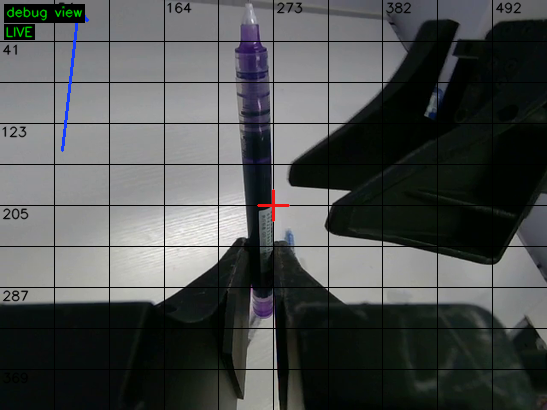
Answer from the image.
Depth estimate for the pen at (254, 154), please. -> The camera is 10.5 cm from the pen at (254, 154).
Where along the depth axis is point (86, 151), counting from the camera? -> Its depth is about 37.3 cm.
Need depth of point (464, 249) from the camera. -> 15.1 cm, roughly.
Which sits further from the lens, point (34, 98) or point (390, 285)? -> That would be point (390, 285).
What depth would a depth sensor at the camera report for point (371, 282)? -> Depth: 47.5 cm.
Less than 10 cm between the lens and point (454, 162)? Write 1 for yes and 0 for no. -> 0
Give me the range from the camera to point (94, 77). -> I'd estimate 41.3 cm.
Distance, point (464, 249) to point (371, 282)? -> About 33.9 cm apart.
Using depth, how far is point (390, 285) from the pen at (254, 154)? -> I get 44.0 cm.
